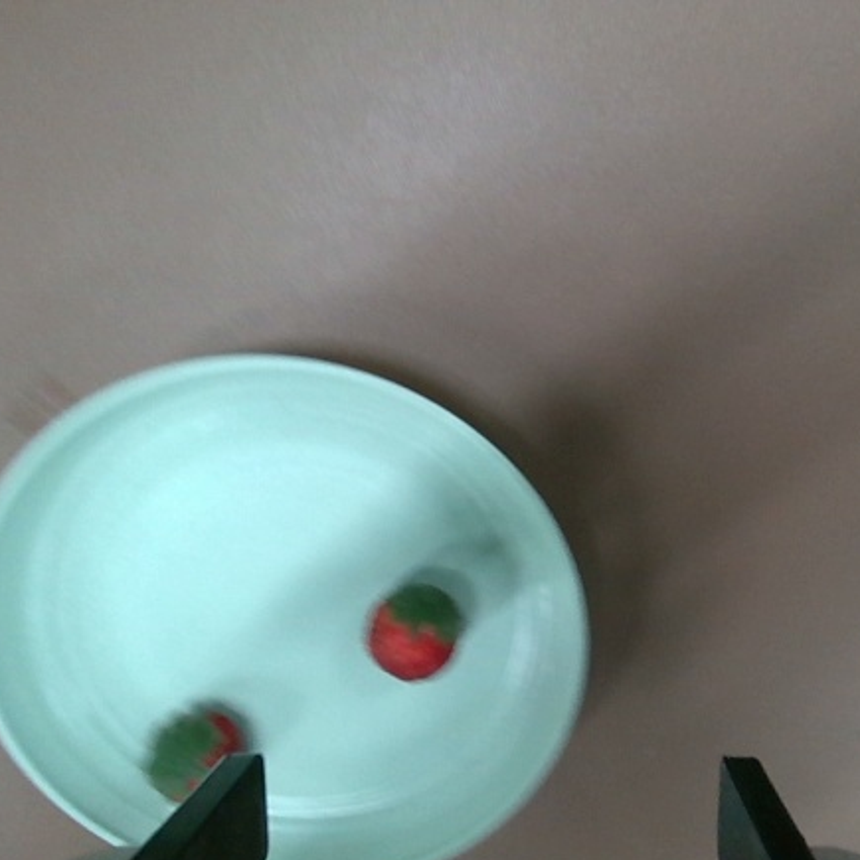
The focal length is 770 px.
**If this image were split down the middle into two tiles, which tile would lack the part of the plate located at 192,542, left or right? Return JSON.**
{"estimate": "right"}

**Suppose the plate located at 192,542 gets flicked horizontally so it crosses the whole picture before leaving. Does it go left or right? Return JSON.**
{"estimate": "right"}

